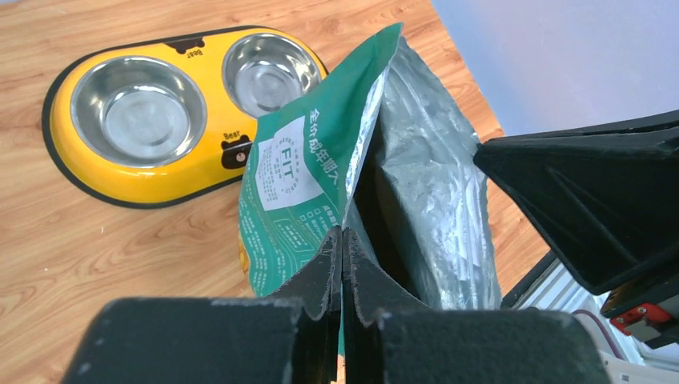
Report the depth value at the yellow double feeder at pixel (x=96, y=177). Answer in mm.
390 millimeters.

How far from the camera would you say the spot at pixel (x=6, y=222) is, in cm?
36.9 centimeters.

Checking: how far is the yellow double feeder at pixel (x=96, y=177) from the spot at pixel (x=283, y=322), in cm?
45.3 centimeters.

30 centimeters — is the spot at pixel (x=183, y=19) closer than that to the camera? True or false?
False.

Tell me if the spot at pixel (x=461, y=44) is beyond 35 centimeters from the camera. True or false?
True.

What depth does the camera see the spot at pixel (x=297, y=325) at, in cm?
3.3 centimeters.

